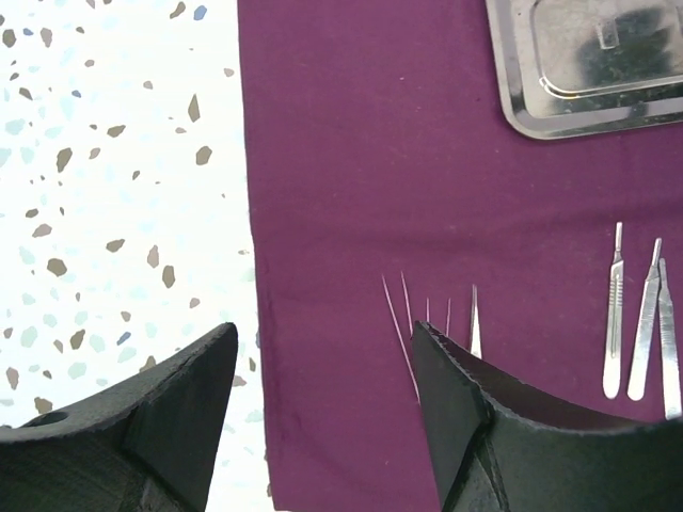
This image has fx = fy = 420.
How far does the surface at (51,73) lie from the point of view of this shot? 39.6 centimeters
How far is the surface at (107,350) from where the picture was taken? 37.2 centimeters
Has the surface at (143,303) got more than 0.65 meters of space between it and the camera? No
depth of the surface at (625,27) 33.0 centimeters
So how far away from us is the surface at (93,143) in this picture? 38.6 centimeters
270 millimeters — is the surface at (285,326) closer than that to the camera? No
